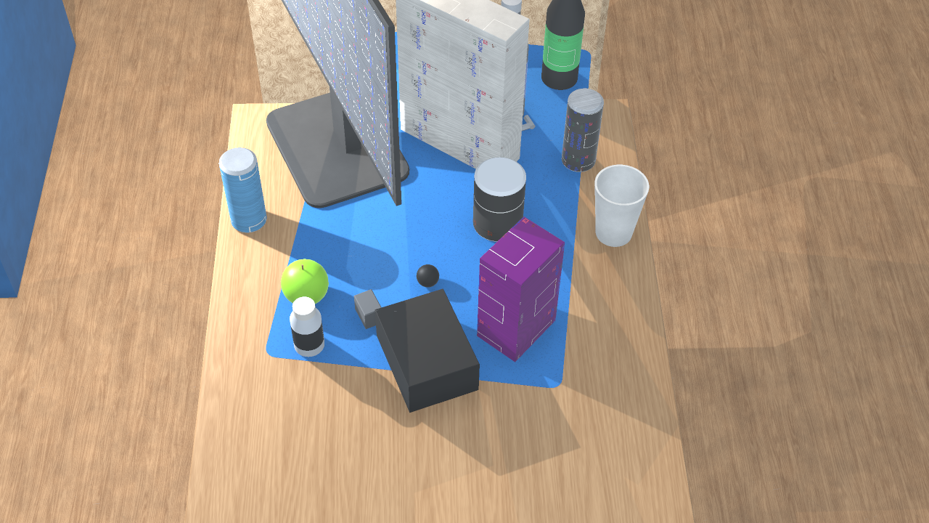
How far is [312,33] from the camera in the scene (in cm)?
184.2

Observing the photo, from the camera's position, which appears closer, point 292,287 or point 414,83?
point 292,287

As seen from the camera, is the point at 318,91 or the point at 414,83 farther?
the point at 318,91

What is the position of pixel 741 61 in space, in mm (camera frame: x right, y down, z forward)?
(712, -514, 3230)

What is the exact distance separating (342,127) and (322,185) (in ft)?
0.307

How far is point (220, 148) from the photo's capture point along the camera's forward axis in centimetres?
301.7

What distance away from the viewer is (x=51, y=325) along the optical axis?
2.692 metres

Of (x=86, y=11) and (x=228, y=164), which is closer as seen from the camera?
(x=228, y=164)

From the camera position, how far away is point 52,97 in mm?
3016

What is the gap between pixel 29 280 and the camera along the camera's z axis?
2765 millimetres

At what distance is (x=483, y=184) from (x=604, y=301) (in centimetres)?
23.9

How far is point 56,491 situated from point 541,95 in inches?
48.64

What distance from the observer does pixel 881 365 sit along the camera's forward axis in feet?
8.721

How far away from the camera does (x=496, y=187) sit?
1.770 meters

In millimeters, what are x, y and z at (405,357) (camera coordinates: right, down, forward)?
(-78, 126, 1647)

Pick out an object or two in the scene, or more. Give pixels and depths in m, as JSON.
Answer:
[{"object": "monitor", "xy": [356, 98], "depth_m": 1.718}]

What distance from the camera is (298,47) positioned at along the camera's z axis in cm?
237.0

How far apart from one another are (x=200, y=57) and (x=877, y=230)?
171.4cm
